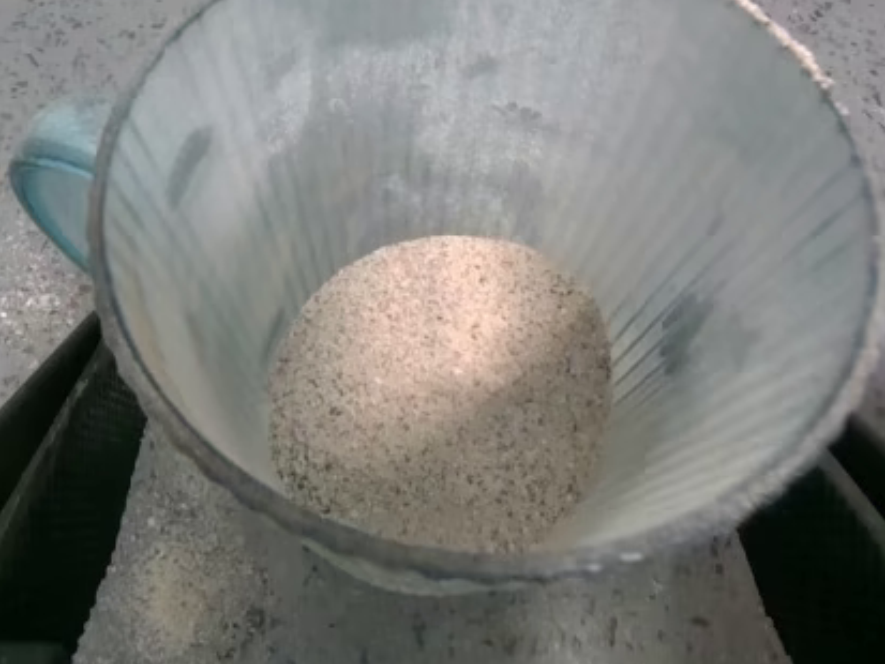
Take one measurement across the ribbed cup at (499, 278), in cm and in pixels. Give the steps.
Real span ≈ 8.0 cm
Edge pixels: (93, 278), (883, 278)
Span in pixels = 883 - 93 = 790 px
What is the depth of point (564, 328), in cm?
17.7
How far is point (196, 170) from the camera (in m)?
0.099
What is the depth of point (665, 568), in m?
0.159
